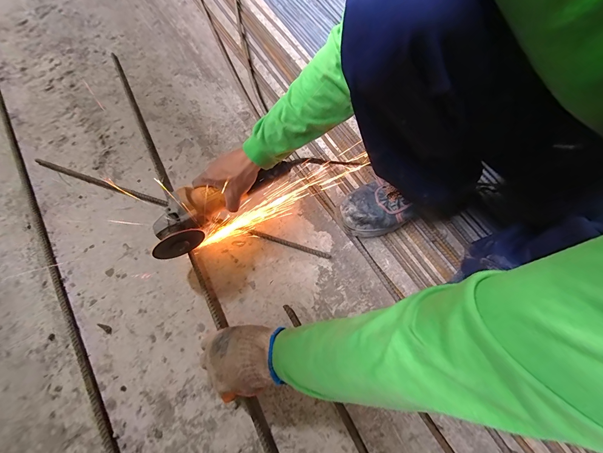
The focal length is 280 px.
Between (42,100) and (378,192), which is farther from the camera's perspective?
(42,100)

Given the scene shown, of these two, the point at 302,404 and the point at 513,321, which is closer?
the point at 513,321

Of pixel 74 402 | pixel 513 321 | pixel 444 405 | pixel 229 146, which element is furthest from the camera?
pixel 229 146

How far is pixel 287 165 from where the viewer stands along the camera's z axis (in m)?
0.529

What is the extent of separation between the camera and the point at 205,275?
535 millimetres

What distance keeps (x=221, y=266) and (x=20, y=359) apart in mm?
344

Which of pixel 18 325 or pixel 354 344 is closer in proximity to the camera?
pixel 354 344

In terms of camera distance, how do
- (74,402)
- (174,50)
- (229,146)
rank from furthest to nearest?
(174,50) > (229,146) > (74,402)

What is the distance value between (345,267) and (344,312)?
0.274 ft

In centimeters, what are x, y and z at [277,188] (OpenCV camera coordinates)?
(-4.8, -7.6, 57.0)

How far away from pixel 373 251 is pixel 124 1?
1143 millimetres

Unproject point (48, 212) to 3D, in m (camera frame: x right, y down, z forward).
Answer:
(-0.519, -0.028, 0.580)

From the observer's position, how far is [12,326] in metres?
0.483

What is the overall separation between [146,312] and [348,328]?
1.333ft

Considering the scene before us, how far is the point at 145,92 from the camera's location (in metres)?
0.745

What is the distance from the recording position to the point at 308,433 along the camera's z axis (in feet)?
1.408

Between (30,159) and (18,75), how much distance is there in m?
0.313

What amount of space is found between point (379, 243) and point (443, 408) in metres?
0.410

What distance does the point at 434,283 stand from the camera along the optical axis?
541 millimetres

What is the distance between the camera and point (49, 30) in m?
0.842

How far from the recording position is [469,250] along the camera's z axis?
0.469 m

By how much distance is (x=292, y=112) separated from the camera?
16.62 inches

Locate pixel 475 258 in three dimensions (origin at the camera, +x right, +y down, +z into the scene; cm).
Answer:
(26.6, 4.8, 43.2)
